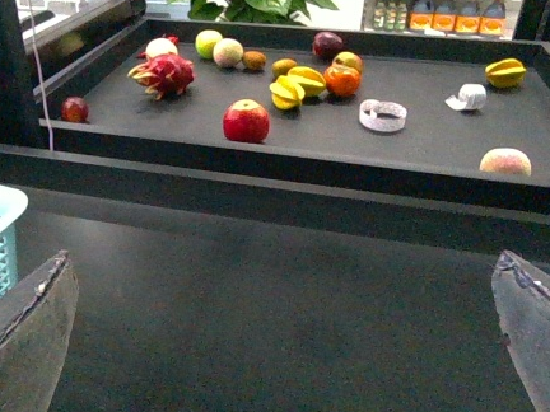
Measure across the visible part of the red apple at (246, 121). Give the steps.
Real size ≈ 9.2 cm
Opposite edges: (223, 121), (269, 121)
Apparent size = 269 - 223 = 46 px
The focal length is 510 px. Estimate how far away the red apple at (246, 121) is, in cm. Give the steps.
Depth = focal length × real size / apparent size = 510 × 9.2 / 46 = 102.0 cm
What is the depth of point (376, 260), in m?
0.729
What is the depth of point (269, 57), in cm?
149.5
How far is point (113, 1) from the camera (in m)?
1.548
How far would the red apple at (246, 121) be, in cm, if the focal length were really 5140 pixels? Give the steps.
Depth = focal length × real size / apparent size = 5140 × 9.2 / 46 = 1028.0 cm
